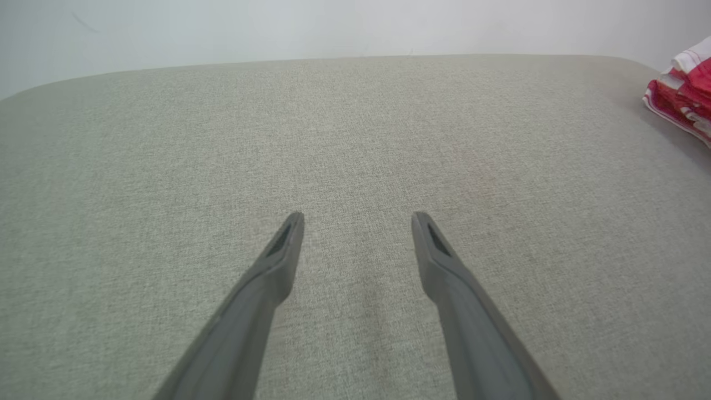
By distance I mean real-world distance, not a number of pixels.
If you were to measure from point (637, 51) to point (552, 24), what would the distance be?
1.065ft

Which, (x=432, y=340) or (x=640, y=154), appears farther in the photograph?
(x=640, y=154)

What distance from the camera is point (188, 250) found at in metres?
0.154

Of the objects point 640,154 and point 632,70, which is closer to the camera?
point 640,154

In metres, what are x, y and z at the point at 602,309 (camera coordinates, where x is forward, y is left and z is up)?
(0.151, -0.147, -0.070)

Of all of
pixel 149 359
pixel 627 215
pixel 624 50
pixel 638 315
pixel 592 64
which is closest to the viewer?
pixel 149 359

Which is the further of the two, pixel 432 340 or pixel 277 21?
pixel 277 21

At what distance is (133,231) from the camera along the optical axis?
0.159m

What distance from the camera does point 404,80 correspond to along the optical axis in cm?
29.7

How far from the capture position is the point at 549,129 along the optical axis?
0.248 m

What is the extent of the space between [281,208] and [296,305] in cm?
6.2

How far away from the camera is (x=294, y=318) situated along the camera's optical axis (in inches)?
5.38

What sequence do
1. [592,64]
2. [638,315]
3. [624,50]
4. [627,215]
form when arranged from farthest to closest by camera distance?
1. [624,50]
2. [592,64]
3. [627,215]
4. [638,315]

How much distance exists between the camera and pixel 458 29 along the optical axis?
530mm

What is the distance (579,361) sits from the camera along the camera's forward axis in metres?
0.136

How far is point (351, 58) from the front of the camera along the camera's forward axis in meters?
0.353

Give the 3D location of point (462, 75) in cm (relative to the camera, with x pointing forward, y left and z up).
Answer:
(31.9, -13.1, 13.8)

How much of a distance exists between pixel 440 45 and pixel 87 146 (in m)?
0.580

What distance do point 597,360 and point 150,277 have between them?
0.246 metres

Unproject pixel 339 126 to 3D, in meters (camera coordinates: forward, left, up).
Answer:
(0.229, 0.012, 0.055)

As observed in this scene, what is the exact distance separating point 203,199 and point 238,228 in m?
0.035

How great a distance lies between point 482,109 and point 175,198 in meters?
0.270

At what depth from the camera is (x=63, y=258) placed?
0.148 metres
